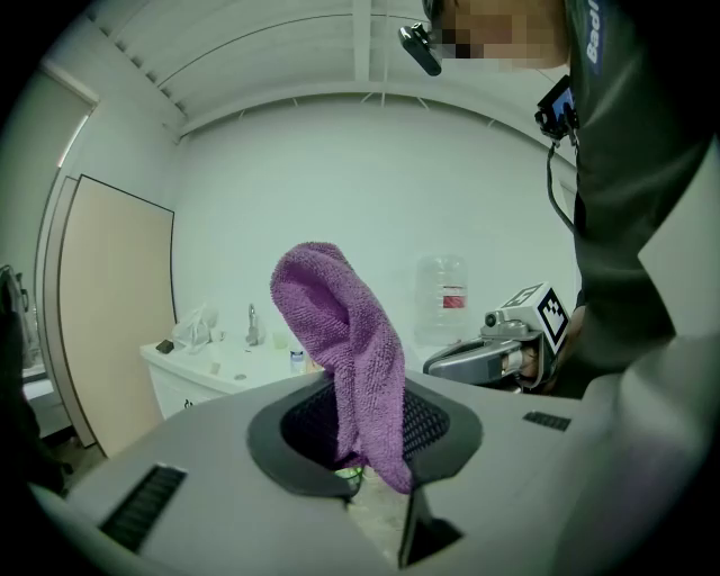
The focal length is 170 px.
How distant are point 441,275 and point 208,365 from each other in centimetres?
139.4

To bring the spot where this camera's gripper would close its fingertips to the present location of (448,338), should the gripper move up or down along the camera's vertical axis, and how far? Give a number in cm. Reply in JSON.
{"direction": "down", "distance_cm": 20.9}

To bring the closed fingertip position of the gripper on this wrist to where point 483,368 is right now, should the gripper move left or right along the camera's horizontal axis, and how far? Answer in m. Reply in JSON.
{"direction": "right", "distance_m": 0.112}

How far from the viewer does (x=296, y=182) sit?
98.3 centimetres

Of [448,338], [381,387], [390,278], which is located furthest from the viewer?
[390,278]

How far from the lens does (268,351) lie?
88.6 cm

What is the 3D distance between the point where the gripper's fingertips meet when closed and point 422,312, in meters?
0.813

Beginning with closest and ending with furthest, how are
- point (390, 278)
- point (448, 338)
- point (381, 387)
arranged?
point (381, 387)
point (448, 338)
point (390, 278)

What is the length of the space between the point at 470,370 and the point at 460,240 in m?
1.058

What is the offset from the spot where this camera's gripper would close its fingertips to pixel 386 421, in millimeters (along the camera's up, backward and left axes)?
(-12, 40, -5)

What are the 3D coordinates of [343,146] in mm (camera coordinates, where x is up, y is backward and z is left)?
(985, -984, 114)

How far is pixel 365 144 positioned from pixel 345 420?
1.407 metres

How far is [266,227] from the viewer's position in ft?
3.221

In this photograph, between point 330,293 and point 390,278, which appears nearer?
point 330,293

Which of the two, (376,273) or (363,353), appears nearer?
(363,353)

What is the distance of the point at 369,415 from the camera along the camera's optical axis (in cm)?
7.2

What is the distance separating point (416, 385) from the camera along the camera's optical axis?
0.078 meters

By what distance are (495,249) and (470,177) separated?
0.553m

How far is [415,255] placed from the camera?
3.181 feet

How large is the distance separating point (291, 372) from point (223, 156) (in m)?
1.755

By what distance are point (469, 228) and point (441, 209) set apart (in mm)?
227

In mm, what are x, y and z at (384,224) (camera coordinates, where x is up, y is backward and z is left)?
(378, -974, -144)

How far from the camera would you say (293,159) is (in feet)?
3.236

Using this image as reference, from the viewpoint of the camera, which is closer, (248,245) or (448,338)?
(448,338)

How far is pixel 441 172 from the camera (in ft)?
3.204

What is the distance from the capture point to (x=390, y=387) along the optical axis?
76 mm

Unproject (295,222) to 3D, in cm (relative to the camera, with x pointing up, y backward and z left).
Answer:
(40.7, -98.0, 40.2)
